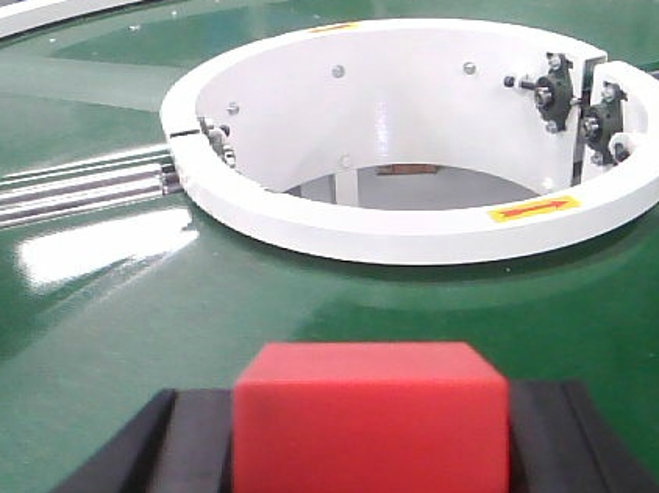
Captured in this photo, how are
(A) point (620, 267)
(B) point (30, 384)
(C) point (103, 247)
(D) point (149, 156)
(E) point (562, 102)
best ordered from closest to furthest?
(B) point (30, 384)
(A) point (620, 267)
(C) point (103, 247)
(D) point (149, 156)
(E) point (562, 102)

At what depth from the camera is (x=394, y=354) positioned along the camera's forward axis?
10.7 centimetres

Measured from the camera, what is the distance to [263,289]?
2.151 feet

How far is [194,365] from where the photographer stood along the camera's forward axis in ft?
1.894

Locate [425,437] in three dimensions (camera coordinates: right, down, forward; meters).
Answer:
(0.012, 0.025, 0.099)

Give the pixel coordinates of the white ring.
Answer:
(403,234)

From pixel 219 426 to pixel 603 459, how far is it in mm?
50

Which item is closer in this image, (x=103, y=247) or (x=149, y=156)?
(x=103, y=247)

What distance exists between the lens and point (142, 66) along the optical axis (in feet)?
3.934

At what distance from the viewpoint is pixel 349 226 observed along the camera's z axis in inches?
25.79

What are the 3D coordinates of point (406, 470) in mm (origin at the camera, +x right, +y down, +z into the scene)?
(10, 29, 100)

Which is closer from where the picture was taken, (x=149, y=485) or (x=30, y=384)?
(x=149, y=485)

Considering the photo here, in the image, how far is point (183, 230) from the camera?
0.754 meters

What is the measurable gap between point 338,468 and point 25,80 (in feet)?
3.922

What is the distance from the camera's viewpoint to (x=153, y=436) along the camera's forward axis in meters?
0.105

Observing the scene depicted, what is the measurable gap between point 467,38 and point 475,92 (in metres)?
0.080

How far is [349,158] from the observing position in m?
1.230

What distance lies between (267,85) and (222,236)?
17.35 inches
